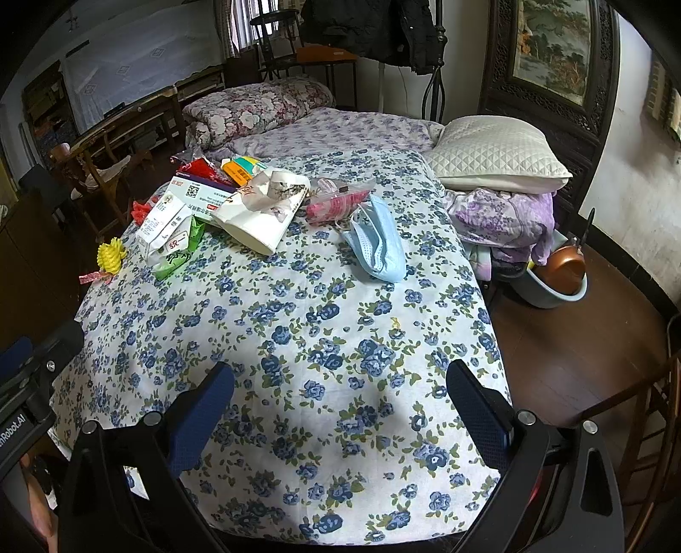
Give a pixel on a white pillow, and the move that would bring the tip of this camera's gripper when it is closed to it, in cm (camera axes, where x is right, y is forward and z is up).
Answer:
(493, 153), offset (31.7, 29.6, 32.2)

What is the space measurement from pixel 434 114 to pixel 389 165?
1.08 metres

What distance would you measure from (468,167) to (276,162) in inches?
15.23

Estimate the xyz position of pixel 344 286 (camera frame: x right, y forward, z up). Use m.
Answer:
(0.003, 0.220, 0.003)

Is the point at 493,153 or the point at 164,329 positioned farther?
the point at 493,153

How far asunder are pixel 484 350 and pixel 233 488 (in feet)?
0.67

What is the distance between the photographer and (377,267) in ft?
0.66

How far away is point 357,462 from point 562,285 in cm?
90.6

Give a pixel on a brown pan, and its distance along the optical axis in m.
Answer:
(559, 272), 0.625 m

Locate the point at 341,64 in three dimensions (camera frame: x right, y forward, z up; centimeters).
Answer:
(0.1, 130.1, 154.6)

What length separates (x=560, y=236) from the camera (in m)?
0.69

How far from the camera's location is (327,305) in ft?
0.69

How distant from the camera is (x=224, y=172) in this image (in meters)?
0.29

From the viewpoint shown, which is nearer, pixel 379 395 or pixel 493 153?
pixel 379 395

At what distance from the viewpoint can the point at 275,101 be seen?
1.07 metres

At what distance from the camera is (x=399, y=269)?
0.677 feet

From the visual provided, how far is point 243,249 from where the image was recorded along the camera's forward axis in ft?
0.85

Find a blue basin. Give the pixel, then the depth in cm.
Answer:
(549, 293), 63.7 cm

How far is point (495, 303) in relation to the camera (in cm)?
79.1

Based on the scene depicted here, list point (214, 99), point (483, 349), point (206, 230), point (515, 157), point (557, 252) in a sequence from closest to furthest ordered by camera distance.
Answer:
point (483, 349) → point (206, 230) → point (515, 157) → point (557, 252) → point (214, 99)
